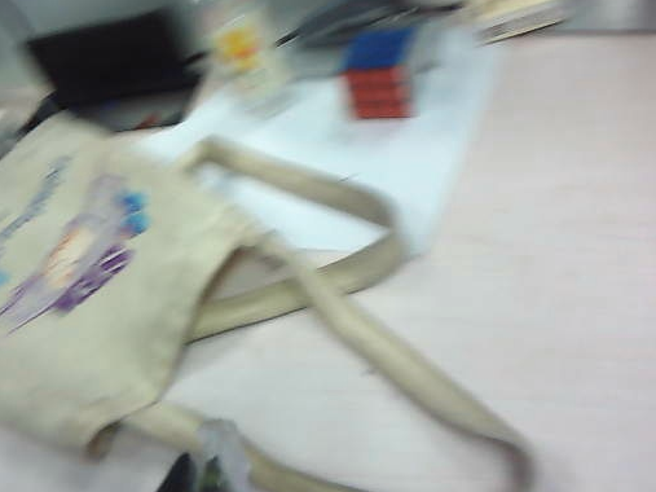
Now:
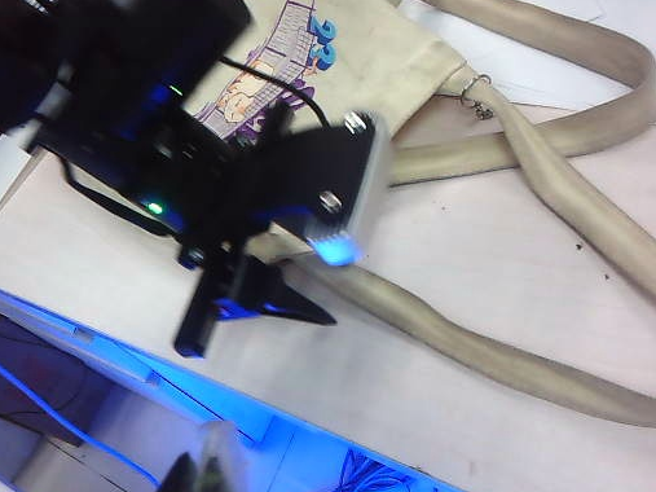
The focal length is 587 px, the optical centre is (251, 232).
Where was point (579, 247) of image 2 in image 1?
[369, 373]
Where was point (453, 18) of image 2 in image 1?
[244, 181]
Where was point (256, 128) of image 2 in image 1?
[83, 291]
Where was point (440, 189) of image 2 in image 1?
[252, 334]
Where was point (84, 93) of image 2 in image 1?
moved
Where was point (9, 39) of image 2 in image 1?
moved
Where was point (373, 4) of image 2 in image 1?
[174, 175]
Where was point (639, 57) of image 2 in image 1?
[387, 206]
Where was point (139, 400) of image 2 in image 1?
out of view
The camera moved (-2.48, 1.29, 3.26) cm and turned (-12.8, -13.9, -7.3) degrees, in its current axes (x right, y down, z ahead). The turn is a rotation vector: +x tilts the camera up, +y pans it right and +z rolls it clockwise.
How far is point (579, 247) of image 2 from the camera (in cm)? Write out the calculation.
Match in image 1: (369, 373)
Lens distortion: small
Corrected for the turn = (369, 373) rotated by (12.8, 13.9, 7.3) degrees = (510, 268)
Shift in x = 510 - 579 = -69 px
Pixels from centre = 510 - 251 = 259 px
Depth = (focal length · move right - pixels from centre · move ahead) / shift = (587 · (-2.48) - 259 · 3.26) / (-69) = (-1455.76 - 844.34) / (-69) = -2300.1 / (-69) = 33.3 cm
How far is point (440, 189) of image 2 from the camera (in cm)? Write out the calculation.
Match in image 1: (252, 334)
Lens distortion: small
Corrected for the turn = (252, 334) rotated by (12.8, 13.9, 7.3) degrees = (392, 211)
Shift in x = 392 - 440 = -48 px
Pixels from centre = 392 - 251 = 141 px
Depth = (focal length · move right - pixels from centre · move ahead) / shift = (587 · (-2.48) - 141 · 3.26) / (-48) = (-1455.76 - 459.66) / (-48) = -1915.42 / (-48) = 39.9 cm
